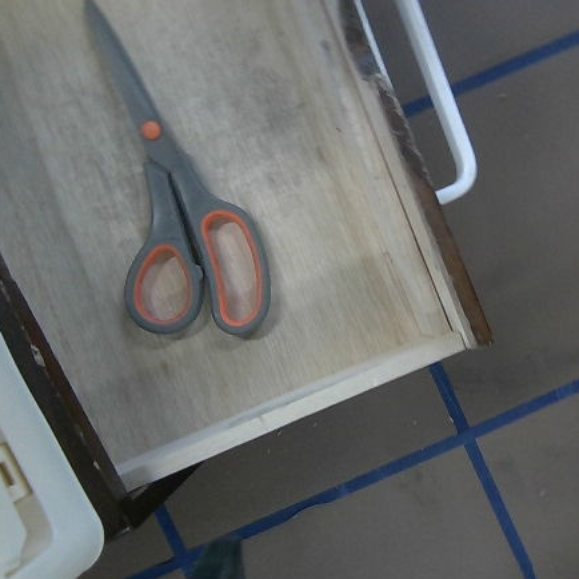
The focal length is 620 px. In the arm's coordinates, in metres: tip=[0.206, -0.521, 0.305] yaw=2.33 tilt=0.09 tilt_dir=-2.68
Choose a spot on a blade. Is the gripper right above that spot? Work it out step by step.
Blade: at (126, 76)
Going straight down, the gripper lands at: (390, 391)
Offset right in the image ≈ -0.144 m
Offset up in the image ≈ 0.193 m
Image right, in the arm's axes = (cos(yaw), sin(yaw)) = (cos(2.33), sin(2.33)) = (-0.688, 0.725)
Image up, in the arm's axes = (-sin(yaw), cos(yaw)) = (-0.725, -0.688)
Move = offset right · image right + offset up · image up = -0.144 · (-0.688, 0.725) + 0.193 · (-0.725, -0.688) = (-0.041, -0.237) m
Target = tip + move = (0.206, -0.521) + (-0.041, -0.237) = (0.165, -0.758) m
Length of the move = √((-0.041)² + (-0.237)²) = 0.241 m
Lined up (within 0.02 m)? 0.241 ≥ 0.02, so no
